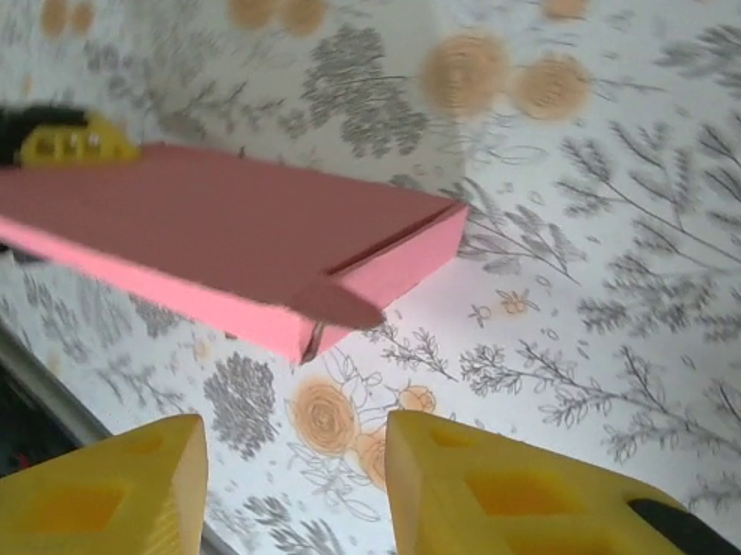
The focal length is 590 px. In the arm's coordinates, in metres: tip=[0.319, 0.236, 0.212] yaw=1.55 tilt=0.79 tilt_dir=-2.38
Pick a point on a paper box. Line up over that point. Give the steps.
Paper box: pixel (287, 257)
Spot straight below the gripper: (555, 328)
Error right in the image ≈ -0.055 m
Error up in the image ≈ 0.032 m
Image right, in the arm's axes = (cos(yaw), sin(yaw)) = (cos(1.55), sin(1.55)) = (0.021, 1.000)
Image up, in the arm's axes = (-sin(yaw), cos(yaw)) = (-1.000, 0.021)
Move = error right × image right + error up × image up = -0.055 × (0.021, 1.000) + 0.032 × (-1.000, 0.021) = (-0.033, -0.054) m
New position = tip + move = (0.319, 0.236) + (-0.033, -0.054) = (0.286, 0.182) m
Distance to move = √((-0.033)² + (-0.054)²) = 0.063 m
Already lined up (within 0.02 m)? 0.063 ≥ 0.02, so no
